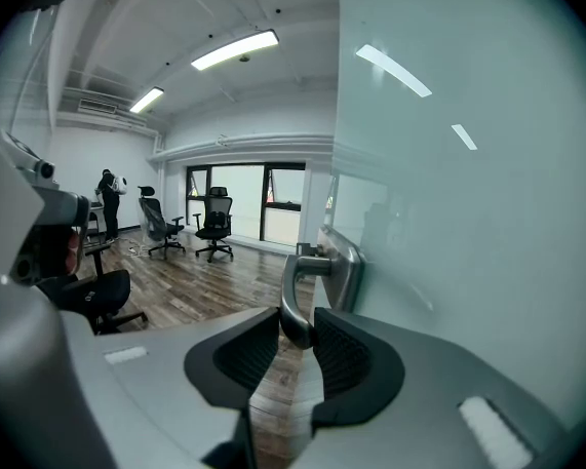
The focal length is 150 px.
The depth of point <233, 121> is 252.5 cm.
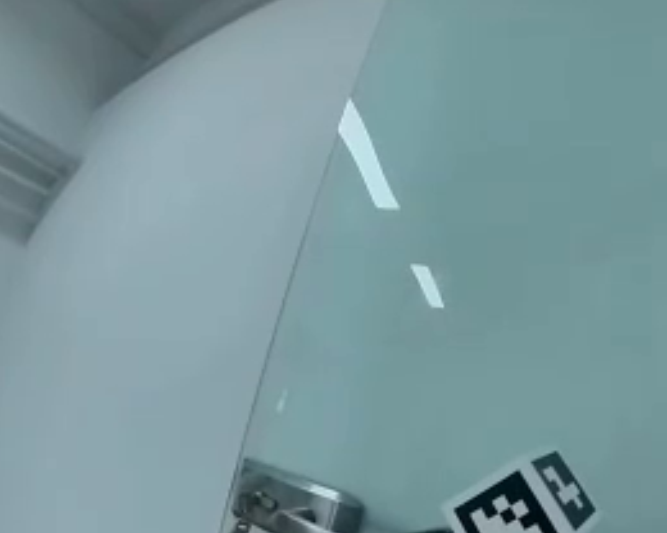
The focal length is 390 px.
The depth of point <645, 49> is 46.0 cm.
